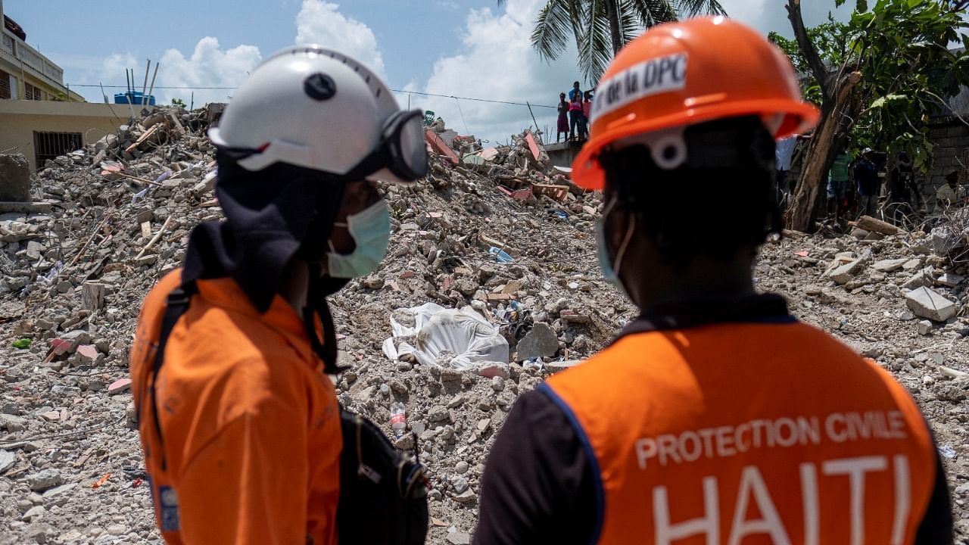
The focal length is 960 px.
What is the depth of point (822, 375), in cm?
91.5
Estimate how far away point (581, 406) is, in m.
0.88
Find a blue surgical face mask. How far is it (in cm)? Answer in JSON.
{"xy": [604, 250], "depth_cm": 107.1}
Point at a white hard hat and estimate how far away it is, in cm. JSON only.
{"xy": [321, 119], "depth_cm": 126.7}
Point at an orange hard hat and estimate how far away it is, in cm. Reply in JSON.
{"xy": [692, 86], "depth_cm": 96.3}
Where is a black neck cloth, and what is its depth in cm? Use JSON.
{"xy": [272, 240], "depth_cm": 112.4}
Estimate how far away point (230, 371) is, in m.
1.04
